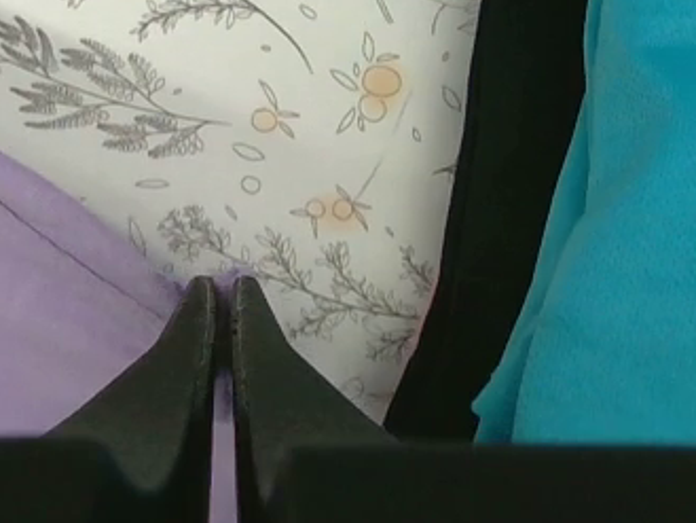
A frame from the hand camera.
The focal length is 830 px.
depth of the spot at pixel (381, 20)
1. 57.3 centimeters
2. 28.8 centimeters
2. 28.8 centimeters
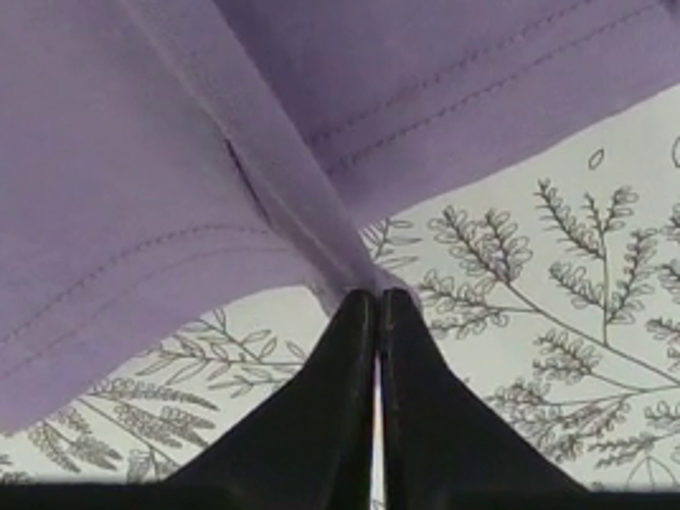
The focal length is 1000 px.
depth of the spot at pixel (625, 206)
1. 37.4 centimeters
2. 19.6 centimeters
2. 19.6 centimeters
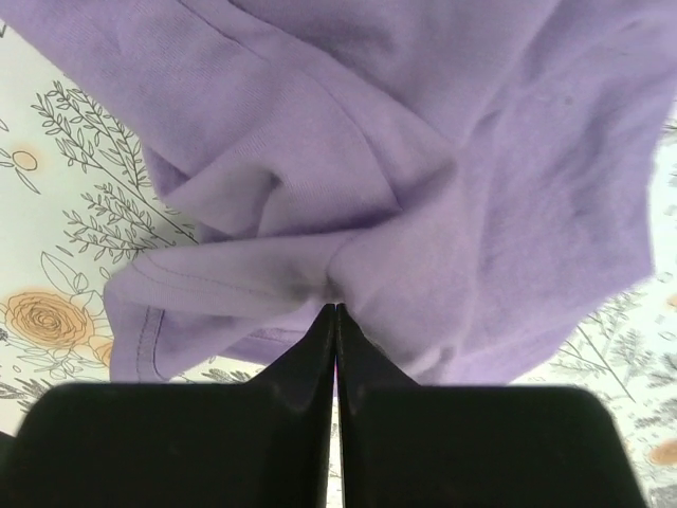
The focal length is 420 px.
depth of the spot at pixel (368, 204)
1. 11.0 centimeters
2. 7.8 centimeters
1. 11.0 centimeters
